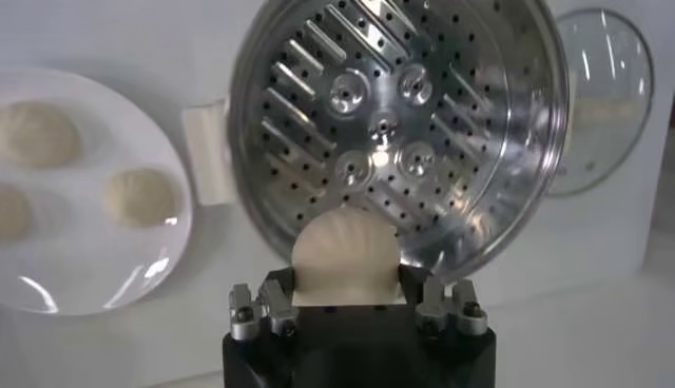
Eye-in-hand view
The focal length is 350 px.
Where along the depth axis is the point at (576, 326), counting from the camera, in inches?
22.8 inches
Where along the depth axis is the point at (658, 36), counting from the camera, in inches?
21.6 inches
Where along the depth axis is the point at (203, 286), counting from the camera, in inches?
20.5 inches
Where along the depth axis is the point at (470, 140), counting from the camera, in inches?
14.9 inches
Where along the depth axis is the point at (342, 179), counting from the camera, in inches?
14.3 inches
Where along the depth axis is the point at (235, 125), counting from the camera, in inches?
10.3 inches
